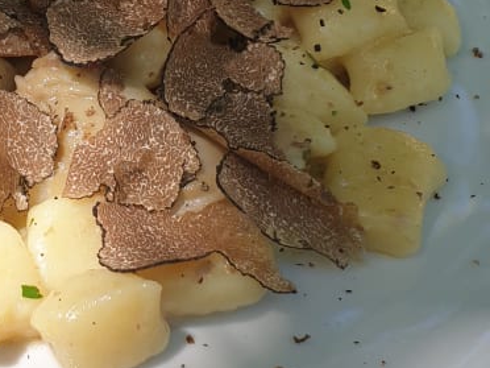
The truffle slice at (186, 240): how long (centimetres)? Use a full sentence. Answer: Measured along its longest side, the truffle slice at (186, 240) is about 4.2 centimeters.
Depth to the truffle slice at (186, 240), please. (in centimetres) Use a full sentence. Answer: The camera sees the truffle slice at (186, 240) at a depth of 39.2 centimeters.
